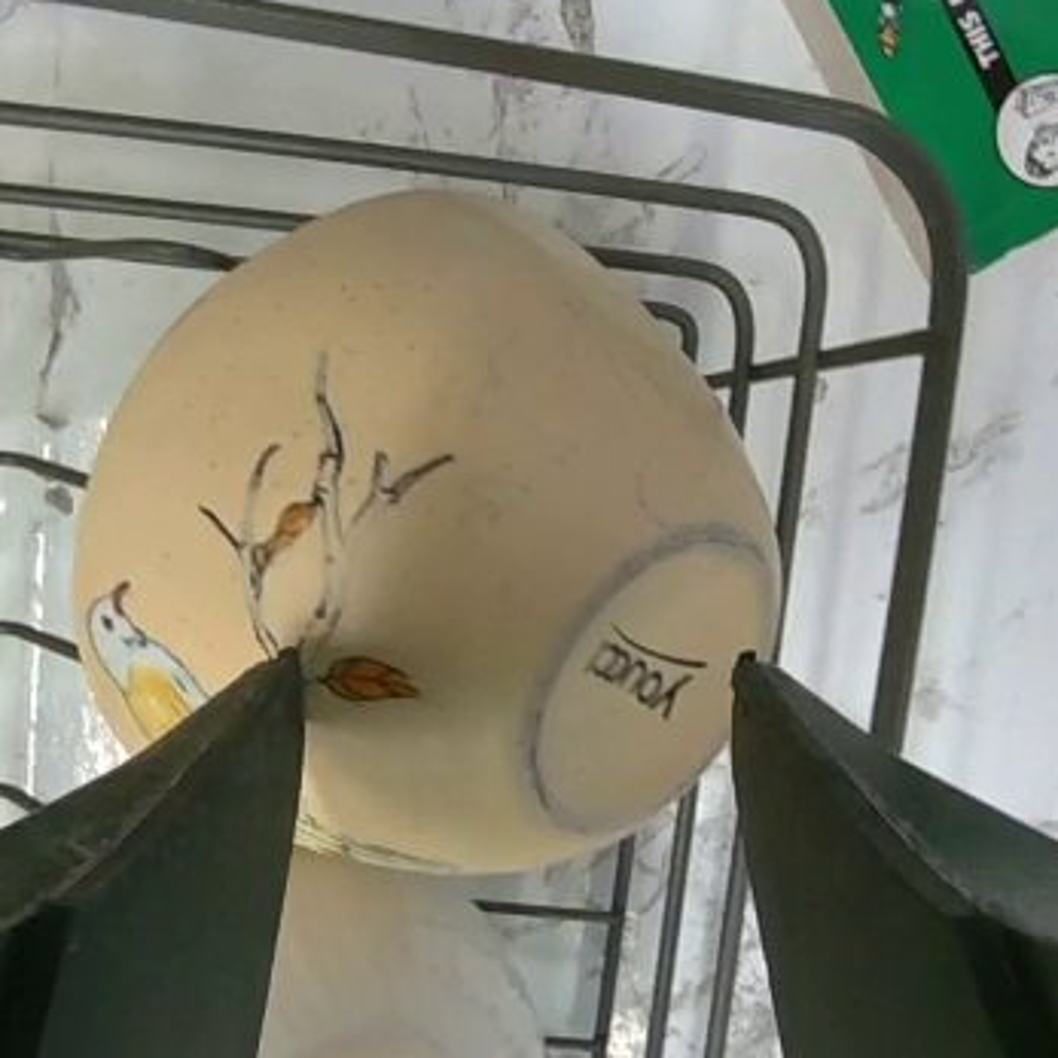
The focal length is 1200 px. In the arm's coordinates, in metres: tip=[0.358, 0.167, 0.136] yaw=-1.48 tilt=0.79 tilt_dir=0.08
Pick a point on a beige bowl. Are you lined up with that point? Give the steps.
Beige bowl: at (419, 458)
Spot straight below the gripper: (515, 690)
Offset right in the image ~ -0.011 m
Offset up in the image ~ 0.029 m
Image right, in the arm's axes = (cos(yaw), sin(yaw)) = (cos(-1.48), sin(-1.48)) = (0.091, -0.996)
Image up, in the arm's axes = (-sin(yaw), cos(yaw)) = (0.996, 0.091)
Move = offset right * image right + offset up * image up = -0.011 * (0.091, -0.996) + 0.029 * (0.996, 0.091) = (0.028, 0.014) m
New position = tip + move = (0.358, 0.167) + (0.028, 0.014) = (0.386, 0.181) m
Distance to move = sqrt(0.028**2 + 0.014**2) = 0.031 m
Lined up (within 0.02 m)? 0.031 >= 0.02, so no
